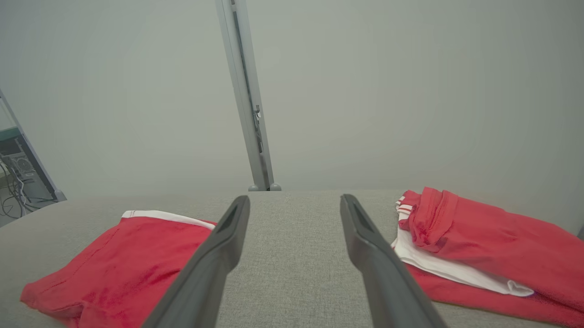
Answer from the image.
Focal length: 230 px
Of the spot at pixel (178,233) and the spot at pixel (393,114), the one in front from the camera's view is the spot at pixel (178,233).
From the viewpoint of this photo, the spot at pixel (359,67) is 0.538m away.
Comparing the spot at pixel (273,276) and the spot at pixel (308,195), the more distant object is the spot at pixel (308,195).
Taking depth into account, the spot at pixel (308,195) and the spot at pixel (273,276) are 0.186m apart.
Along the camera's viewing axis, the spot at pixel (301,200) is 0.392m out.
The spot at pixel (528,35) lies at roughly 0.431m from the camera.
